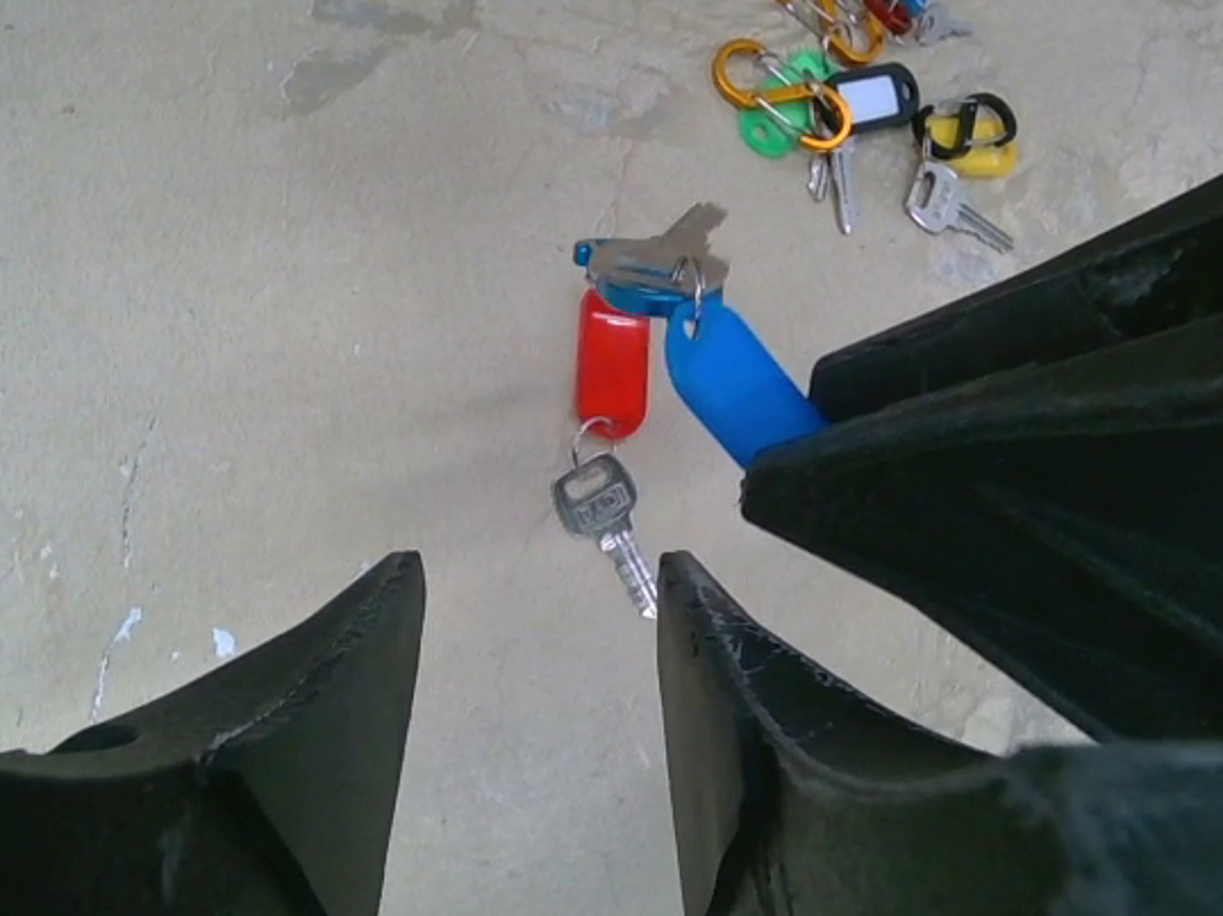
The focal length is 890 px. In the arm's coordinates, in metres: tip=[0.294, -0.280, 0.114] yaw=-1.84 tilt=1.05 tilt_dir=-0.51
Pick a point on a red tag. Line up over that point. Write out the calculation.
Red tag: pixel (612, 362)
Where the gripper would land: (413, 572)
Error right in the picture ≈ 0.056 m
Error up in the picture ≈ 0.062 m
Picture right, in the arm's axes = (cos(yaw), sin(yaw)) = (cos(-1.84), sin(-1.84)) = (-0.266, -0.964)
Picture up, in the arm's axes = (-sin(yaw), cos(yaw)) = (0.964, -0.266)
Move = error right × picture right + error up × picture up = 0.056 × (-0.266, -0.964) + 0.062 × (0.964, -0.266) = (0.045, -0.070) m
Goal = tip + move = (0.294, -0.280) + (0.045, -0.070) = (0.339, -0.350) m
Length of the move = √(0.045² + (-0.070)²) = 0.083 m
Already lined up (within 0.02 m)? 0.083 ≥ 0.02, so no
